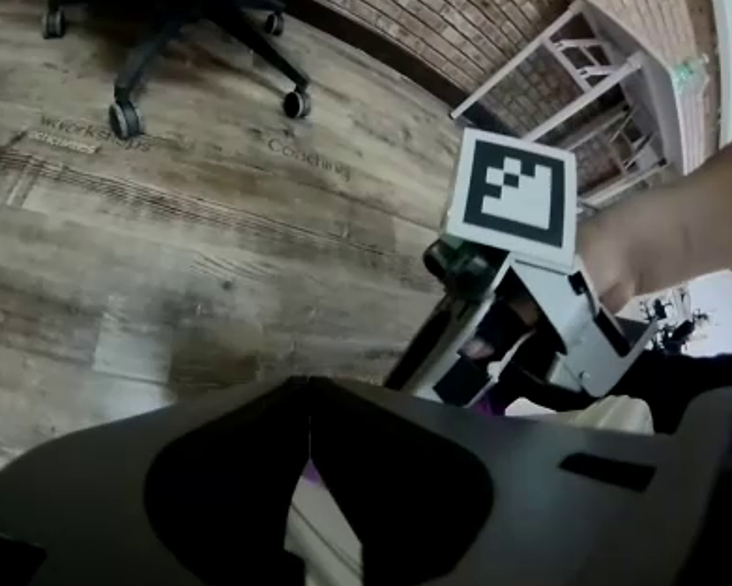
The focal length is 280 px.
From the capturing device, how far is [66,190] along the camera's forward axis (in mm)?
258

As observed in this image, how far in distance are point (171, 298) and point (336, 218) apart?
351mm

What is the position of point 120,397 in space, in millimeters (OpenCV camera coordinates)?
(-300, 150, 277)

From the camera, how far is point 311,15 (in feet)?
2.33

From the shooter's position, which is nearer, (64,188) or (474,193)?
(474,193)

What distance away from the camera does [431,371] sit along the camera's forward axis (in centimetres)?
14.9

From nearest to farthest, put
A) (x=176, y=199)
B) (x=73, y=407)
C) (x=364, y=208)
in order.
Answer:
(x=73, y=407)
(x=176, y=199)
(x=364, y=208)

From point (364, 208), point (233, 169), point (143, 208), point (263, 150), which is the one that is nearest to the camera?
point (143, 208)

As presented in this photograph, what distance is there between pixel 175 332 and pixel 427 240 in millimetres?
609

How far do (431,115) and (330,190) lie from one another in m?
0.73

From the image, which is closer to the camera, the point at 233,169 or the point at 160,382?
the point at 160,382

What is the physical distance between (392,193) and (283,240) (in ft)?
1.14

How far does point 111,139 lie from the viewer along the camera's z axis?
309 millimetres

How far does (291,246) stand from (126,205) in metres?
0.28

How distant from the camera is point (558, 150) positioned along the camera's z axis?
0.13 metres

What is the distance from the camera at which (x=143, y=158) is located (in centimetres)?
34.3

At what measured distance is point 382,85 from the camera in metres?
0.87

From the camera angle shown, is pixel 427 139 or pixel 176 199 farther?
pixel 427 139

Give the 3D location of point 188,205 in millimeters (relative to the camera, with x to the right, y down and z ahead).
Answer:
(-284, -136, 382)

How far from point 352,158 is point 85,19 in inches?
30.50

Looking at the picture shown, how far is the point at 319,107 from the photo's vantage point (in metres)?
0.63

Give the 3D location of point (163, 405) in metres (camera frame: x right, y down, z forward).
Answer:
(-0.254, 0.160, 0.310)

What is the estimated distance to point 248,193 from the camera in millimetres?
455
